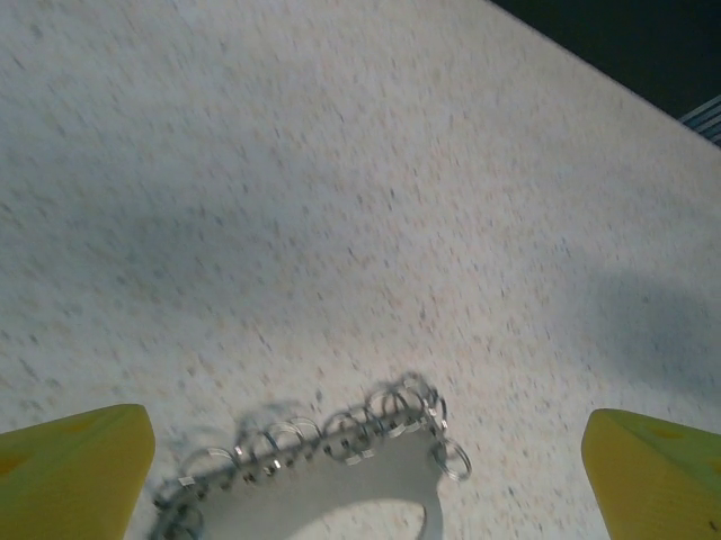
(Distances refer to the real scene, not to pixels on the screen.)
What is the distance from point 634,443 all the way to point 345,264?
0.194m

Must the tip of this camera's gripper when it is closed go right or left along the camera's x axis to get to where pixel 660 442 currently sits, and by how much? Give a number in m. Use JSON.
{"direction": "right", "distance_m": 0.049}

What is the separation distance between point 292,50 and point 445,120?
128mm

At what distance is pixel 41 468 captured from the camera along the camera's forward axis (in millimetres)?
65

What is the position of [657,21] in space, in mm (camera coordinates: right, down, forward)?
(309, -258, 453)

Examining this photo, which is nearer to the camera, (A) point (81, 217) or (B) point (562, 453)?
(A) point (81, 217)

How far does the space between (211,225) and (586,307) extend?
11.60 inches

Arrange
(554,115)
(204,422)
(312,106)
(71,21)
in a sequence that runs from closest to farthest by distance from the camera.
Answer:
(204,422)
(71,21)
(312,106)
(554,115)

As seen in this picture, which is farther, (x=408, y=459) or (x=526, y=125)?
(x=526, y=125)

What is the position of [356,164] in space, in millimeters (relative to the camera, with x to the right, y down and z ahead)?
(-3, -69, 289)

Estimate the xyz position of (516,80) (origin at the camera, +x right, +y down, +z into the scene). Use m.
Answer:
(0.149, -0.181, 0.416)

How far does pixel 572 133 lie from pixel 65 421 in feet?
1.549

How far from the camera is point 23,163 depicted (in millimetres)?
196

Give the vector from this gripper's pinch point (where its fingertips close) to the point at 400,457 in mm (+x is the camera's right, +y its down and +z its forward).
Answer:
(20, 67, 143)

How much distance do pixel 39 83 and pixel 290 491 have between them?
23.0cm

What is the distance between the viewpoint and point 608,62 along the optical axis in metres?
0.497

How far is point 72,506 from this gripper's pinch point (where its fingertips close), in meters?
0.053

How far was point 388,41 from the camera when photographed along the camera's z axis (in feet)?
1.133

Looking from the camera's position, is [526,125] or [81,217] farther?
[526,125]

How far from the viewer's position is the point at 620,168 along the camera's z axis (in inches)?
18.01

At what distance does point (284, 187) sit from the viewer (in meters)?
0.257

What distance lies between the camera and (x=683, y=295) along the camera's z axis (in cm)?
43.3

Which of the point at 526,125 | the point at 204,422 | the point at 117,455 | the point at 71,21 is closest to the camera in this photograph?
the point at 117,455

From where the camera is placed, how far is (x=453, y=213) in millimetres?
317

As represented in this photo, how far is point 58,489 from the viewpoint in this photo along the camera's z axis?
6.7 centimetres

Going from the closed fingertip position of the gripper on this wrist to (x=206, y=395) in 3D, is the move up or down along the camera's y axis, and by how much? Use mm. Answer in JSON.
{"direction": "down", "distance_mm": 24}

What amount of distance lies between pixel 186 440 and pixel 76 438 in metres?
0.129
